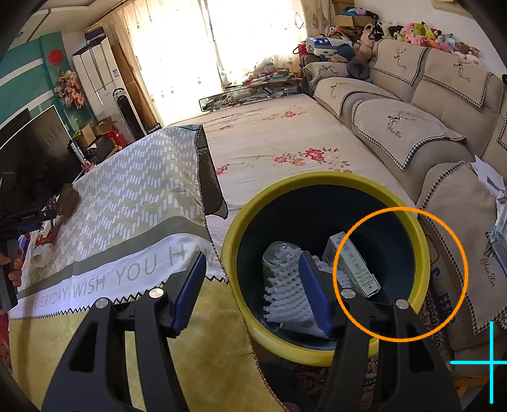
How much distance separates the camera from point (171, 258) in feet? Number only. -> 0.5
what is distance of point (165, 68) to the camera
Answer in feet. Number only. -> 6.6
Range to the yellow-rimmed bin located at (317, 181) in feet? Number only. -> 0.9
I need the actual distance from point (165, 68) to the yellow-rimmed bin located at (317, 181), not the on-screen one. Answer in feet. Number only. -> 9.5
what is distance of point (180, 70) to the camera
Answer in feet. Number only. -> 6.8
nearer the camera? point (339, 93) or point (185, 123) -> point (339, 93)
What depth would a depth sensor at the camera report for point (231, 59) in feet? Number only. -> 6.7
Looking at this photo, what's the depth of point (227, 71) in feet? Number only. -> 7.2
